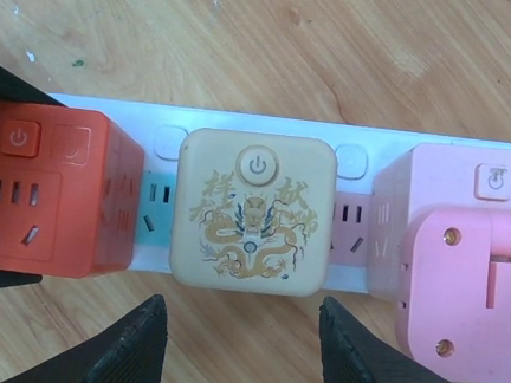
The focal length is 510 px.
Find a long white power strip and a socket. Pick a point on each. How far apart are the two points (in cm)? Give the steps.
Long white power strip: pixel (157, 124), depth ≈ 23.2 cm
Socket: pixel (353, 205), depth ≈ 22.2 cm
Difference in the image plane ≈ 9.5 cm
Depth difference = 23.2 − 22.2 = 1.0 cm
Distance = √(difference in the image plane² + depth difference²) = √(9.5² + 1.0²) = 9.6 cm
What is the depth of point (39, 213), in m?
0.171
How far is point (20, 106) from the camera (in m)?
0.170
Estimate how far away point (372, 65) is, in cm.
27.2
